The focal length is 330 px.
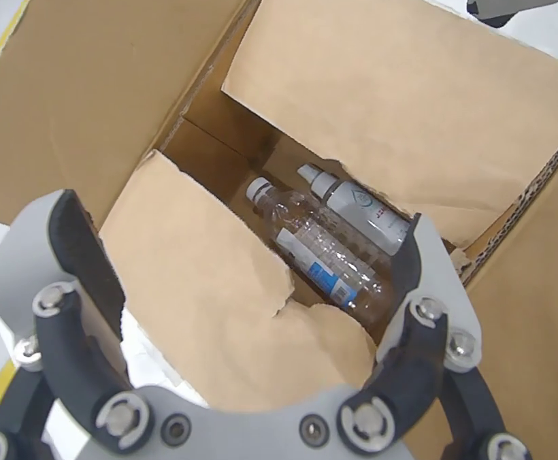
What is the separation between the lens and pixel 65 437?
0.477 metres

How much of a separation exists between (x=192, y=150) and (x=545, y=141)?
10.25 inches

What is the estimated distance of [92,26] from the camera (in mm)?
202

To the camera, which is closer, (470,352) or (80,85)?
(470,352)

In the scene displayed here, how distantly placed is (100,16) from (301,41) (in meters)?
0.148

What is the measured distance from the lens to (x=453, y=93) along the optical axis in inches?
7.93

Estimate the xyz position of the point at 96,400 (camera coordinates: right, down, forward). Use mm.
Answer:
(-36, 34, 63)

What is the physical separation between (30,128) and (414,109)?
27.2 centimetres

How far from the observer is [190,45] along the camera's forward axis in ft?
0.792

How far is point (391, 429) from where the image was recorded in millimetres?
63

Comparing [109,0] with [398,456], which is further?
[109,0]

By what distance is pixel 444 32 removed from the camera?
7.83 inches

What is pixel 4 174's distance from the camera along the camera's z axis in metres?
0.221

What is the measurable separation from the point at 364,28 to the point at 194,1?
12.8cm

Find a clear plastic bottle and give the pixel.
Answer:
(318, 253)

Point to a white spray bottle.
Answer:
(363,212)

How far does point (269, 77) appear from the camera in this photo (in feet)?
0.834

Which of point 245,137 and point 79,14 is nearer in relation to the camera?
point 79,14

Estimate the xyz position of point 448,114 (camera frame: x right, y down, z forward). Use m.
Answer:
(0.106, -0.072, 0.204)
